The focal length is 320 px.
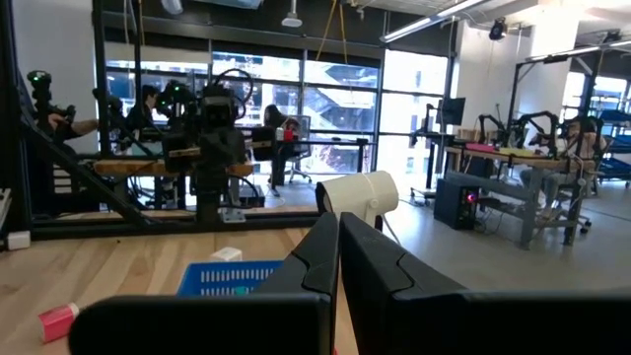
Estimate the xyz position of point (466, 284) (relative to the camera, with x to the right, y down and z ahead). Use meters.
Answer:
(1.060, 0.761, 2.210)

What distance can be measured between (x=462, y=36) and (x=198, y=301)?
5.218 meters

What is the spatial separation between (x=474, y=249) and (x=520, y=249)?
0.437 metres

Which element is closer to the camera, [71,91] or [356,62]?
[71,91]

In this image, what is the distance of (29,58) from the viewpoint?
2.823m

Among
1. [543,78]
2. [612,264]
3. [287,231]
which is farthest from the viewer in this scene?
[543,78]

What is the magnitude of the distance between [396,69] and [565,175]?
2.516 metres

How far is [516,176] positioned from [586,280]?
135.1cm

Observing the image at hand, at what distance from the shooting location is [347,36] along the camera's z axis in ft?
14.354

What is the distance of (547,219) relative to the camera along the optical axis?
3.036 meters

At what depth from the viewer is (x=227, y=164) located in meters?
0.509

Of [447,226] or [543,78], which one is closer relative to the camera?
[447,226]

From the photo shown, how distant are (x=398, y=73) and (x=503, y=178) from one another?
2.096 metres

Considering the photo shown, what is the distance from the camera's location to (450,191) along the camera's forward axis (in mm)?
3329

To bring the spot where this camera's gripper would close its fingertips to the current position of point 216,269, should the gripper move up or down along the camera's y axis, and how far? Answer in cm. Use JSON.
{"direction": "down", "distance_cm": 11.9}

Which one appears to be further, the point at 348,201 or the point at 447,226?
the point at 447,226

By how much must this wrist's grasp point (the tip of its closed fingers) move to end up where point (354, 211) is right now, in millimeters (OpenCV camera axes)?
(69, 54, 521)

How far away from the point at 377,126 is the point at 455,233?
1998 millimetres

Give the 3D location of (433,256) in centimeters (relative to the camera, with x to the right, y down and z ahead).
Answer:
(97.7, 67.3, 261.8)

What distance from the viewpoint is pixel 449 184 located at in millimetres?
3351

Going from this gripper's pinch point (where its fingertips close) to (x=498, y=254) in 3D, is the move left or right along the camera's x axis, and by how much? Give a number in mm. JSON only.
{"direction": "right", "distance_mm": 1565}

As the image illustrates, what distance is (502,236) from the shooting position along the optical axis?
10.341 feet

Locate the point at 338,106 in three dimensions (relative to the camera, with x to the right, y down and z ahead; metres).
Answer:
(0.350, -0.941, 4.503)

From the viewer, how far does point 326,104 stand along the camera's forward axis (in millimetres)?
4459

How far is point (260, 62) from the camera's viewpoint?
4.167 metres

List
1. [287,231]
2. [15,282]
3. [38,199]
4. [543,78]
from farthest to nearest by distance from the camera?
1. [543,78]
2. [38,199]
3. [287,231]
4. [15,282]

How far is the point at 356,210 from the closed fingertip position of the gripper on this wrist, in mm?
530
